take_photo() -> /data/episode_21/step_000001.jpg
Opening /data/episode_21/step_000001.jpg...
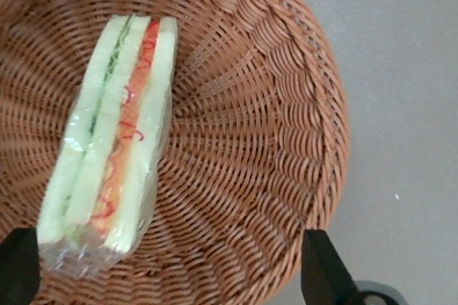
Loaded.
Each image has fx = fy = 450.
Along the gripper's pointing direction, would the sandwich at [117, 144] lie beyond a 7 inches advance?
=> no
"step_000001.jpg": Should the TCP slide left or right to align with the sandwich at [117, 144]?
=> My answer: left.
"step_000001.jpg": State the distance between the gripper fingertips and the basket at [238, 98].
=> About 6.5 inches.
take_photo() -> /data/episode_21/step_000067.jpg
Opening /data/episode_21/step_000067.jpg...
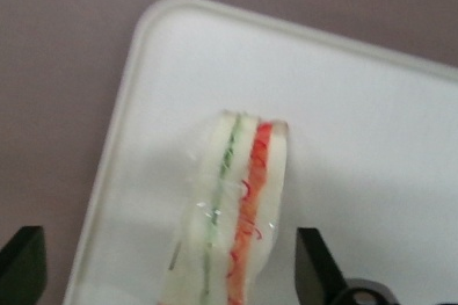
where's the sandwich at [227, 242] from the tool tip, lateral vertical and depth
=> It needs 0.9 inches to the right, 1.8 inches down and 3.1 inches forward.
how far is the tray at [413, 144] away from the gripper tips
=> 8.6 inches from the fingertips.
